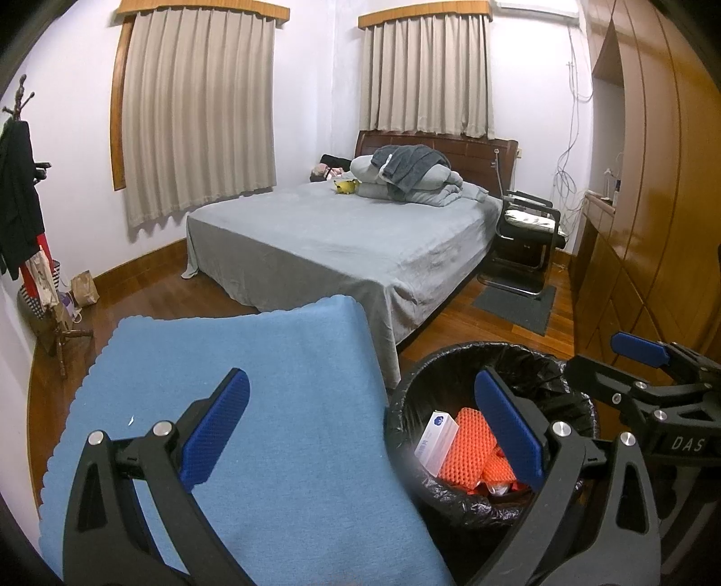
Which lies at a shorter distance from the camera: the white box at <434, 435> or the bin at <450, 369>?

white box

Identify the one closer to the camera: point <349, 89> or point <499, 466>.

point <499, 466>

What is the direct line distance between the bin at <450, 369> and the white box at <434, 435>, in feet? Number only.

0.4

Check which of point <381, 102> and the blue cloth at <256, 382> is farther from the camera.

point <381, 102>

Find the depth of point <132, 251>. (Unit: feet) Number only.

5.8

